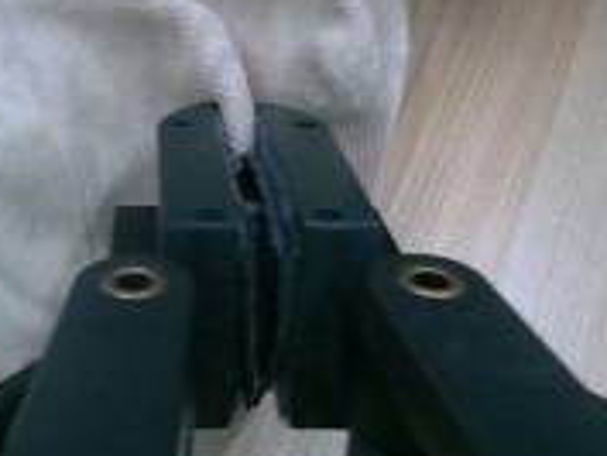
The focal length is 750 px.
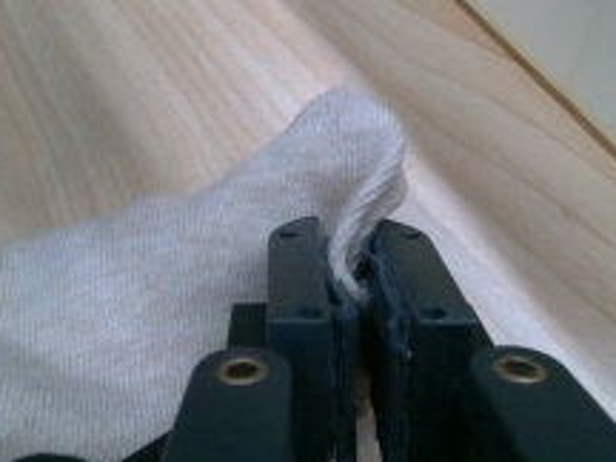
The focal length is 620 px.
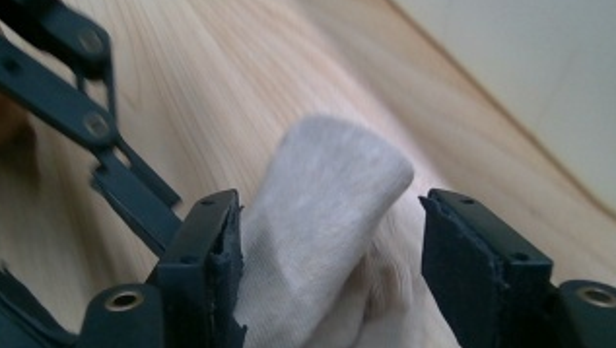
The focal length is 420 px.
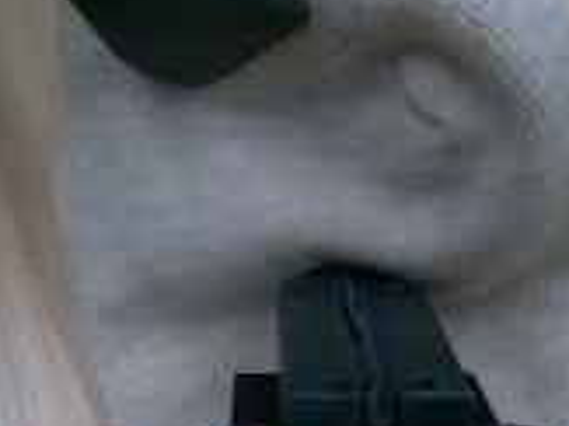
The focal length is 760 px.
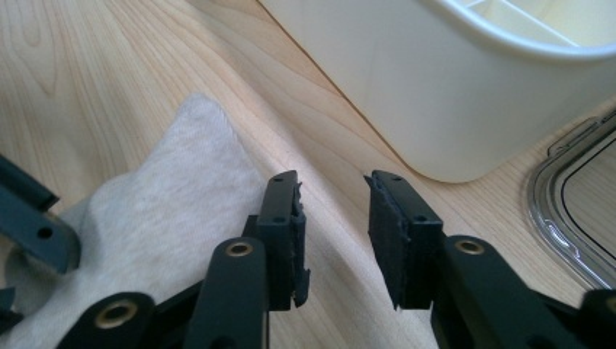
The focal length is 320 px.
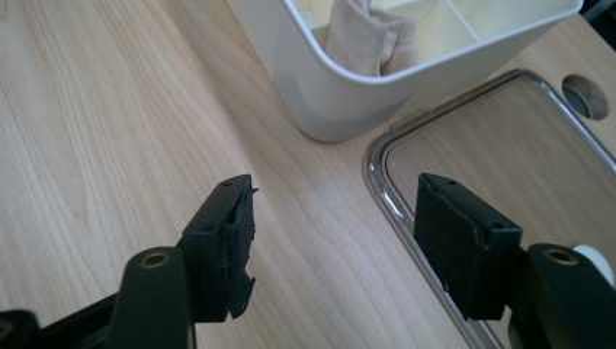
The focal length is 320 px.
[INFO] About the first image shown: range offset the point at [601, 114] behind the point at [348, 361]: 8.2 centimetres
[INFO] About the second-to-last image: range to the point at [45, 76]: 17.9 centimetres
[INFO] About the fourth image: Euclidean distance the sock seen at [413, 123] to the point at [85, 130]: 3.8 centimetres
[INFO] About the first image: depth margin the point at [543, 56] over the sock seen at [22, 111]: 7.2 centimetres
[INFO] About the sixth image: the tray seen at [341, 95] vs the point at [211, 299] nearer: The point at [211, 299]
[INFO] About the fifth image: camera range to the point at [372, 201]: 9.7 centimetres
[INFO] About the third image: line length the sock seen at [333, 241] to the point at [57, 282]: 11.3 centimetres
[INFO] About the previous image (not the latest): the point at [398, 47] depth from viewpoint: 11.2 centimetres
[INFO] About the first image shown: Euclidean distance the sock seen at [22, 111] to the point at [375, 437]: 5.8 centimetres
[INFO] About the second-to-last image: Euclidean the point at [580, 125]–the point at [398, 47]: 11.9 centimetres
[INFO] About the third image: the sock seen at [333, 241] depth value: 10.3 centimetres
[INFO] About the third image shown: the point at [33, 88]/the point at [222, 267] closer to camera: The point at [222, 267]
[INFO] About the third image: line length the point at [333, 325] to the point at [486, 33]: 12.0 centimetres
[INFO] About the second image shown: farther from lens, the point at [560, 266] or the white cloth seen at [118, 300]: The point at [560, 266]
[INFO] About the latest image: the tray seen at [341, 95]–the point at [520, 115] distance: 19.3 centimetres
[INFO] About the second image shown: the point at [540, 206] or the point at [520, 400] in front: The point at [520, 400]
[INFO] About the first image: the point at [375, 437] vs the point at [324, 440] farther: The point at [324, 440]
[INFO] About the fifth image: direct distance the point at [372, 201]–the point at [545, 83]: 5.6 centimetres
